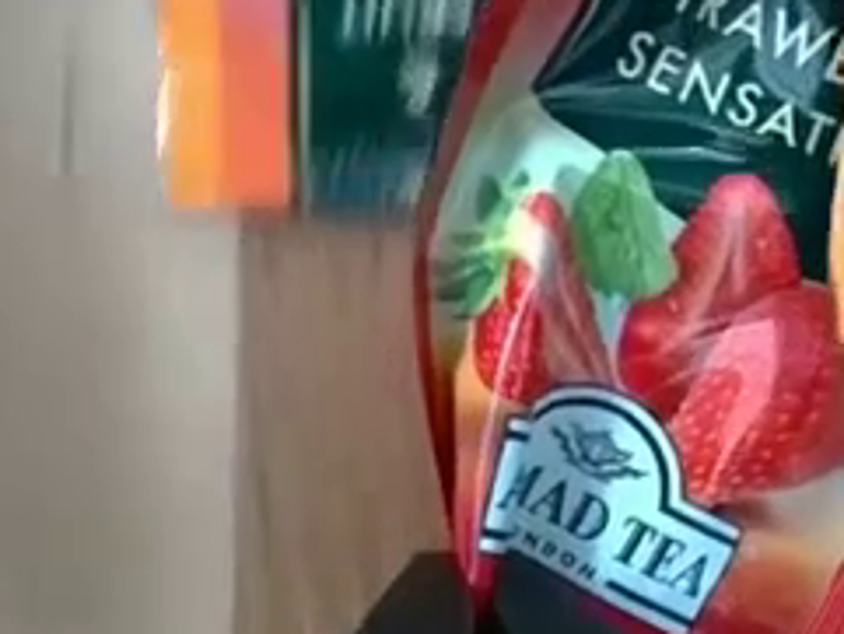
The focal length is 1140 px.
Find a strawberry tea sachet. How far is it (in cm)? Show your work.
Pixel: (667, 467)
Edges: (424, 312), (825, 246)
Size in pixels = sqrt((825 - 424)^2 + (312 - 246)^2) = 406 px
Actual size: about 3.5 cm
Depth = focal length * actual size / size in pixels = 1140 * 3.5 / 406 = 9.8 cm
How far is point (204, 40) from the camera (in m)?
0.095
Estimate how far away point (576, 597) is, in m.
0.101
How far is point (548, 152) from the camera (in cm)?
9.7
